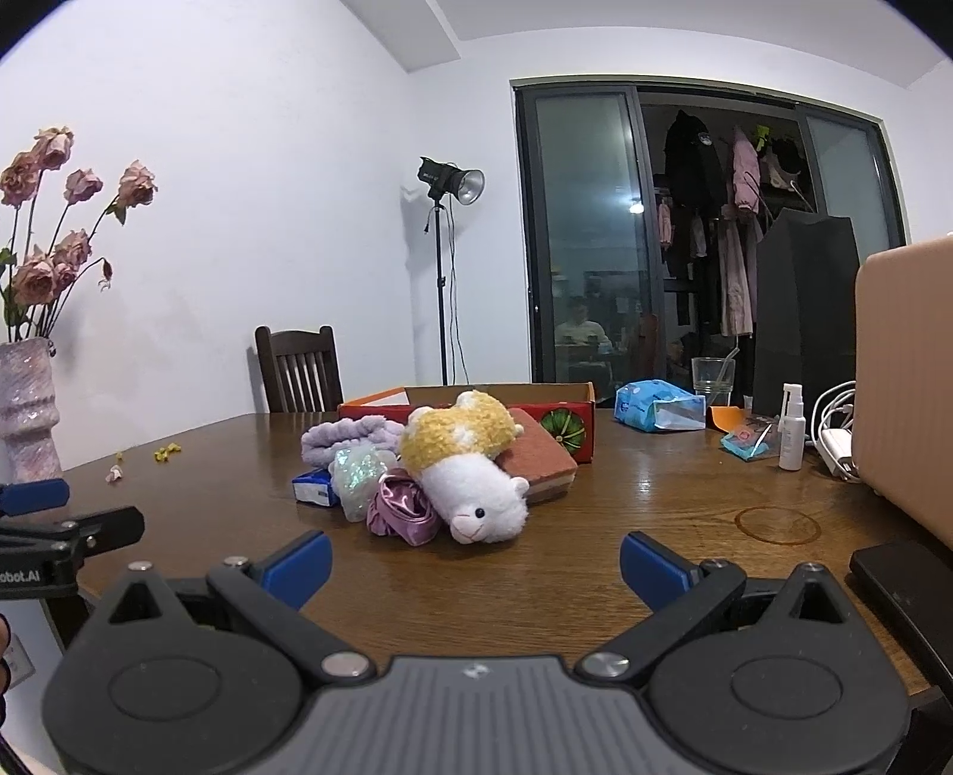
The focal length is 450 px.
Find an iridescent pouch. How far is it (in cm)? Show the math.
Pixel: (358, 479)
Edges: (340, 504), (374, 447)
Span in pixels = √((374 − 340)² + (504 − 447)²) = 66 px
Real span ≈ 5.7 cm
Depth = focal length × real span / span in pixels = 450 × 5.7 / 66 = 38.9 cm
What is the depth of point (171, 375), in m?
0.849
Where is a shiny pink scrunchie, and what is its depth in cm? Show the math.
Pixel: (399, 509)
Edges: (373, 497), (439, 517)
Span in pixels = √((439 − 373)² + (517 − 497)²) = 69 px
Real span ≈ 5.2 cm
Depth = focal length × real span / span in pixels = 450 × 5.2 / 69 = 33.9 cm
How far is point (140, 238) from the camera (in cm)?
70.0
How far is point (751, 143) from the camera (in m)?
2.065
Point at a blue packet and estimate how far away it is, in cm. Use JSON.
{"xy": [657, 406], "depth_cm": 63.0}
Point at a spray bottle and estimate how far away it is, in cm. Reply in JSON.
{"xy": [792, 430], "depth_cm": 40.7}
